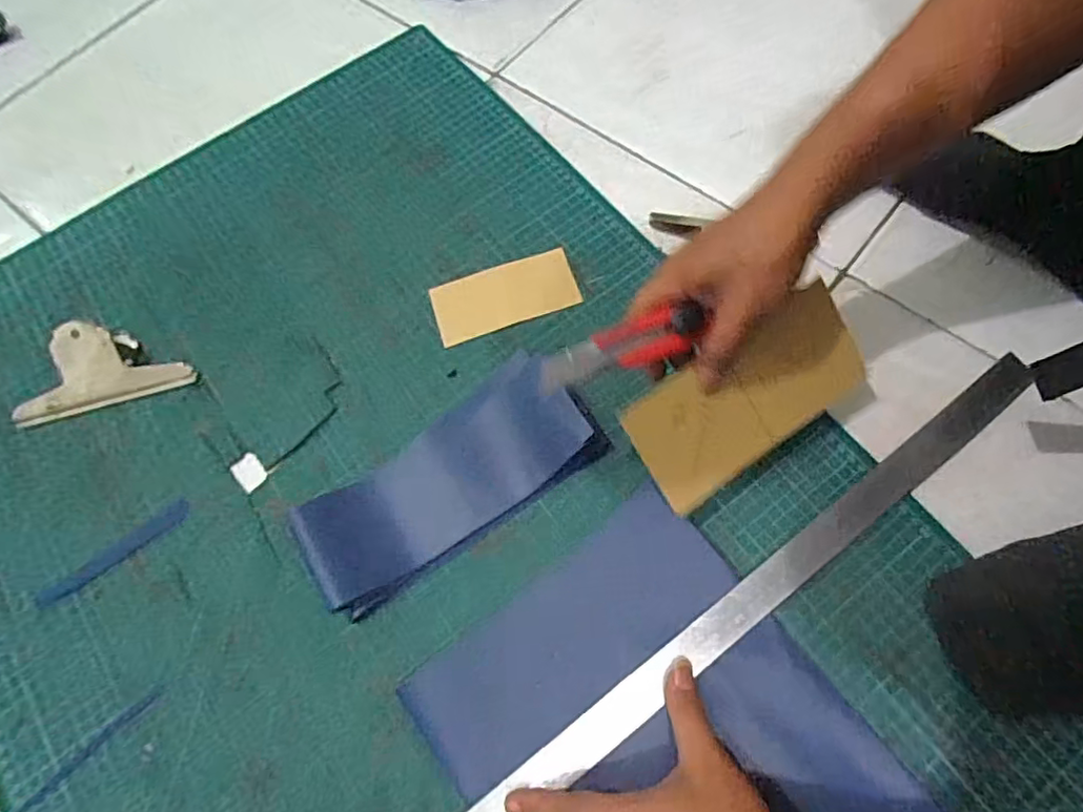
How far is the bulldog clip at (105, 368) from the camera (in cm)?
49.7
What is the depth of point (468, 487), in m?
0.447
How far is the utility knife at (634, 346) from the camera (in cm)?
38.1
